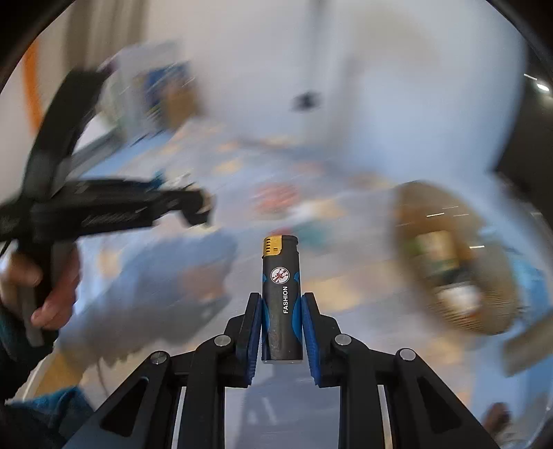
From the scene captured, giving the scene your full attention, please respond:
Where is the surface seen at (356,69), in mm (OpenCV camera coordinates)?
(148, -333, 283)

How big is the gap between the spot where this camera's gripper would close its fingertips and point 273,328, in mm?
24

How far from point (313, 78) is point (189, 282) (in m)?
0.438

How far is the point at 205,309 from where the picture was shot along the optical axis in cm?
20.3

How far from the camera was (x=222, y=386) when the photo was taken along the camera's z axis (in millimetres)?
61

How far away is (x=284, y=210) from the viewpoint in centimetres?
30.0

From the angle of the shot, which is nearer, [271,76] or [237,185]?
[237,185]

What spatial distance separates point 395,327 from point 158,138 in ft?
2.199

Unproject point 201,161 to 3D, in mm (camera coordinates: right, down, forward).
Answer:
(-155, -166, 383)

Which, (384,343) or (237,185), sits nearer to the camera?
(384,343)

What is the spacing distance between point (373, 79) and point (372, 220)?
277mm

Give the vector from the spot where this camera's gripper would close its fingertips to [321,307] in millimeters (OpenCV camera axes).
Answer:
(44, 31, 86)

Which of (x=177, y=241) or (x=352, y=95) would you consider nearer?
(x=177, y=241)

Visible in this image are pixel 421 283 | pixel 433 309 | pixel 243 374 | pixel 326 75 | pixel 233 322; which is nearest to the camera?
pixel 243 374

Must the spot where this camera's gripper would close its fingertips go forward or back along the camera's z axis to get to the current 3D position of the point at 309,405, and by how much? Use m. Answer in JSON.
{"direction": "forward", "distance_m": 0.020}

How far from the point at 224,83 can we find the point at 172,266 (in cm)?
49.6

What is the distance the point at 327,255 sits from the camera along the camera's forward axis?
261 mm

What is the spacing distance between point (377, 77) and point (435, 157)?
0.192 meters

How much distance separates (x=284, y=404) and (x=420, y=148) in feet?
1.523

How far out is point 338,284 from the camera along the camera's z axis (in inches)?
9.25

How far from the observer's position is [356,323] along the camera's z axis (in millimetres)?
205

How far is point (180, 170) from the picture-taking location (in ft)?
1.187

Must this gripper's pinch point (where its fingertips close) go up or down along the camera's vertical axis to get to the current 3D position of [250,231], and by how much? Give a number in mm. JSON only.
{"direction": "up", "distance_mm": 54}

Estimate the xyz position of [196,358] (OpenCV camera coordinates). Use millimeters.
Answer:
(-30, 41, 65)

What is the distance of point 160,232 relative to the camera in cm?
26.2

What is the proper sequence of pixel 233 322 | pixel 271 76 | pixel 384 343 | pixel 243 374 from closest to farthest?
1. pixel 243 374
2. pixel 233 322
3. pixel 384 343
4. pixel 271 76

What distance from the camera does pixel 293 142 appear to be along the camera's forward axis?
14.59 inches
